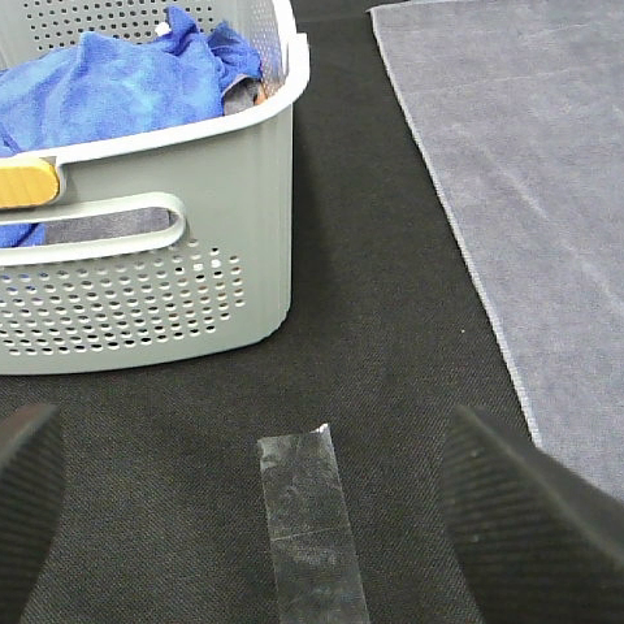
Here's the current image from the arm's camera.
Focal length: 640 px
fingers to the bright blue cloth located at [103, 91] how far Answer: Approx. 41.9 cm
